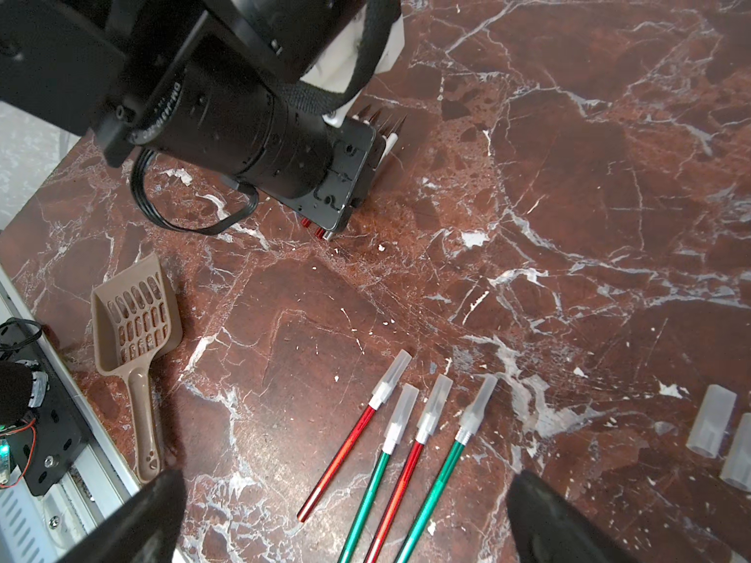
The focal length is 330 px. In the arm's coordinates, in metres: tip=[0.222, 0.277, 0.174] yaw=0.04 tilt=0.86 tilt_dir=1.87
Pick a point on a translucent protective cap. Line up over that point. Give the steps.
Translucent protective cap: at (408, 394)
Going straight down, the gripper lands at: (408, 449)
Gap right in the image: about 0.002 m
Gap up in the image: about 0.036 m
Image right, in the arm's axes = (cos(yaw), sin(yaw)) = (cos(0.04), sin(0.04)) = (0.999, 0.040)
Image up, in the arm's axes = (-sin(yaw), cos(yaw)) = (-0.040, 0.999)
Move = gap right * image right + gap up * image up = 0.002 * (0.999, 0.040) + 0.036 * (-0.040, 0.999) = (0.001, 0.036) m
Goal = tip + move = (0.222, 0.277) + (0.001, 0.036) = (0.223, 0.313) m
Distance to move = sqrt(0.001^2 + 0.036^2) = 0.036 m
Lined up before the move (within 0.02 m)? 0.036 >= 0.02, so no
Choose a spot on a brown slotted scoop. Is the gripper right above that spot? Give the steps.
Brown slotted scoop: at (137, 321)
Going straight down, the gripper lands at: (408, 449)
Gap right in the image: about -0.274 m
Gap up in the image: about 0.110 m
Image right, in the arm's axes = (cos(yaw), sin(yaw)) = (cos(0.04), sin(0.04)) = (0.999, 0.040)
Image up, in the arm's axes = (-sin(yaw), cos(yaw)) = (-0.040, 0.999)
Move = gap right * image right + gap up * image up = -0.274 * (0.999, 0.040) + 0.110 * (-0.040, 0.999) = (-0.278, 0.099) m
Goal = tip + move = (0.222, 0.277) + (-0.278, 0.099) = (-0.056, 0.376) m
Distance to move = sqrt((-0.278)^2 + 0.099^2) = 0.295 m
Lined up (within 0.02 m)? 0.295 >= 0.02, so no
